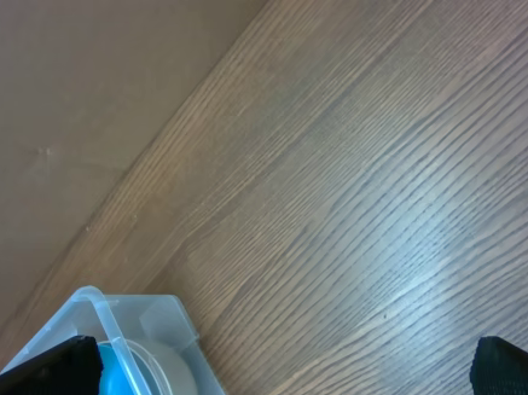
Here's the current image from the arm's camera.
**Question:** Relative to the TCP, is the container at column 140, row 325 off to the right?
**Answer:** no

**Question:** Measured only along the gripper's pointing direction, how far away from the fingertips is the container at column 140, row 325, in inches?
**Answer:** About 12.4 in along the axis.

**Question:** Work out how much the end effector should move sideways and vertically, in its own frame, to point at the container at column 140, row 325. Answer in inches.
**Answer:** The gripper should go 7.0 in left and 10.1 in down.

